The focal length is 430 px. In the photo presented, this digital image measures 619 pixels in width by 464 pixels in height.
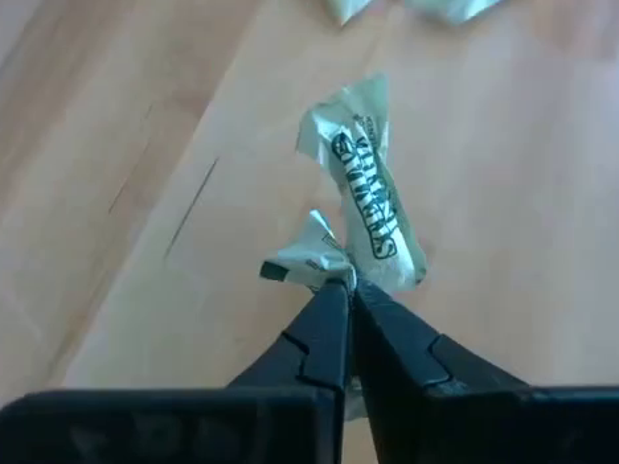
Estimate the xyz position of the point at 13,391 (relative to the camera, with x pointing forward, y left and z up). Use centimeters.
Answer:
(12.3, 8.4, -4.5)

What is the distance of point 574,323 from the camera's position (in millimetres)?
132

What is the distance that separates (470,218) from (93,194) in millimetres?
122

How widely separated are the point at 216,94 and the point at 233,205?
41 millimetres

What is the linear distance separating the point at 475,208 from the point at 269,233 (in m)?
0.068

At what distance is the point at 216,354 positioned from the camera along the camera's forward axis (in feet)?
0.416

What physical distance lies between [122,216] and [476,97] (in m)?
0.128

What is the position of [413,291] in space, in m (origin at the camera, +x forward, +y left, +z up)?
(0.133, -0.032, -0.018)

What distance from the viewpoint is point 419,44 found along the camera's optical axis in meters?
0.158

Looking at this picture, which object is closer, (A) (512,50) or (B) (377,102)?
(B) (377,102)

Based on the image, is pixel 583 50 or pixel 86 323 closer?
pixel 86 323

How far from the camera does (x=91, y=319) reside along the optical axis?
0.129 metres

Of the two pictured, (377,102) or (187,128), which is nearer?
(377,102)

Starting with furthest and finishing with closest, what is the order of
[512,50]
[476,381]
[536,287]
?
[512,50] → [536,287] → [476,381]

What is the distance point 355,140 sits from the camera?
108mm

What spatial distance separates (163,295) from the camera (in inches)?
5.17

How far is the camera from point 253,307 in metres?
0.131

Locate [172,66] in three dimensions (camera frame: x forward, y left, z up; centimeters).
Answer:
(15.3, 4.8, 5.9)

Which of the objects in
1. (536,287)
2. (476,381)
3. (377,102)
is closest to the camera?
(476,381)

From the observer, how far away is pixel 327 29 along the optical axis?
0.521 feet

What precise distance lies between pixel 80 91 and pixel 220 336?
0.098m

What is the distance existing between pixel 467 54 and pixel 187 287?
12.9 centimetres

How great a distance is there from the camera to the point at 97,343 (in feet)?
0.417
